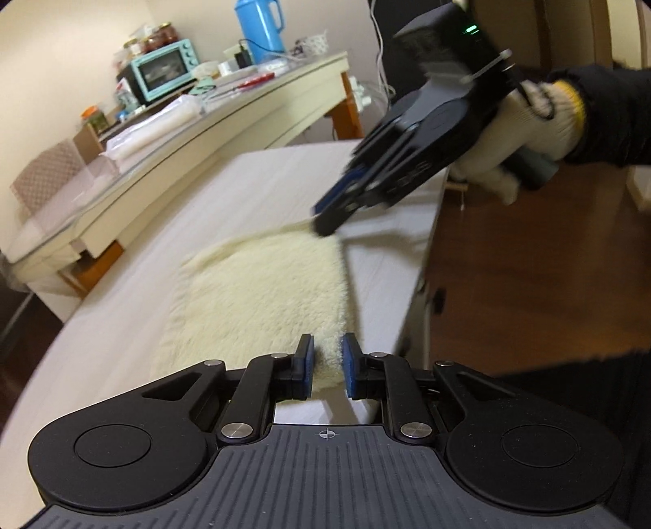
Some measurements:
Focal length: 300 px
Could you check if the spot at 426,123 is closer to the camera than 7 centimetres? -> no
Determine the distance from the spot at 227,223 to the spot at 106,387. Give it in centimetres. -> Somewhere around 21.1 centimetres.
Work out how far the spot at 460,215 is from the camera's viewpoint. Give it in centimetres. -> Estimated at 119.7 centimetres.
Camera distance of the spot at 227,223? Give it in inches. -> It's roughly 12.6 inches from the lens.
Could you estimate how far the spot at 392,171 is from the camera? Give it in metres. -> 0.179 metres from the camera.
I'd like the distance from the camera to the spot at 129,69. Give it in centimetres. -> Estimated at 111.6 centimetres.
